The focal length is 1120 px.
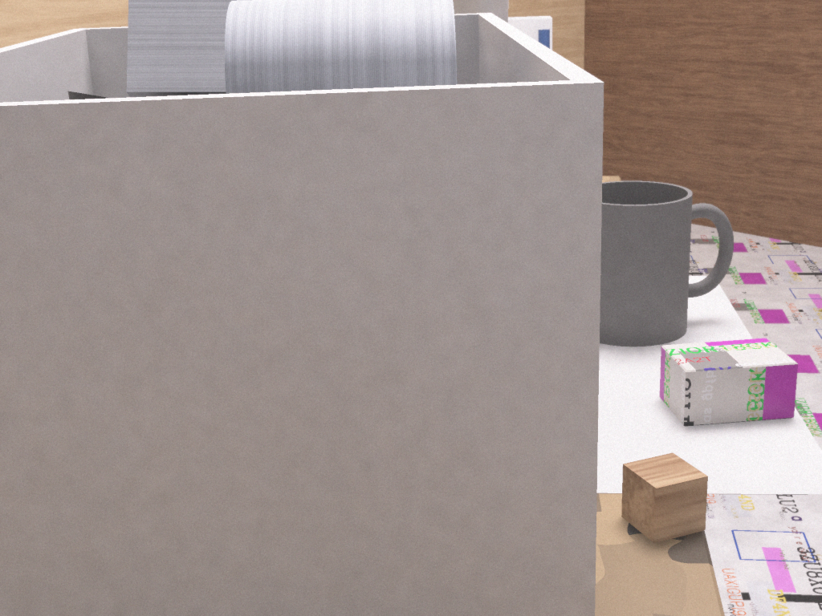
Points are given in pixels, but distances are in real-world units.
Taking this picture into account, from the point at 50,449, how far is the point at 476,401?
0.143 meters

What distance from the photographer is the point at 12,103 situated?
342 millimetres

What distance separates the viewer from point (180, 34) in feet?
1.903

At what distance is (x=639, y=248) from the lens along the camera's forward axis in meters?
0.731

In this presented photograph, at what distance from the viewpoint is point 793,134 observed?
3777 millimetres

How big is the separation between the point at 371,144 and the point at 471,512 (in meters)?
0.131

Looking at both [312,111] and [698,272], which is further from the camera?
[698,272]

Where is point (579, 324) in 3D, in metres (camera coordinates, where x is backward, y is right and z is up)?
(-0.364, 0.055, -0.005)

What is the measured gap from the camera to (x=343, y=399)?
37.0 cm

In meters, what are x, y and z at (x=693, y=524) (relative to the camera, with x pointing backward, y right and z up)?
(-0.514, 0.129, -0.099)

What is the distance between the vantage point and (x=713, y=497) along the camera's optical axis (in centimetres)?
213.5

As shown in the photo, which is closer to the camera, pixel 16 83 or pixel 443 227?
pixel 443 227

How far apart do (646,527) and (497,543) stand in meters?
0.148

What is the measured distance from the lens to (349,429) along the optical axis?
1.224ft

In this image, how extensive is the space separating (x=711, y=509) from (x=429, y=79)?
1.780 m

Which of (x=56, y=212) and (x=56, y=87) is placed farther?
(x=56, y=87)

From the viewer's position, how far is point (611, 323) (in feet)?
2.468
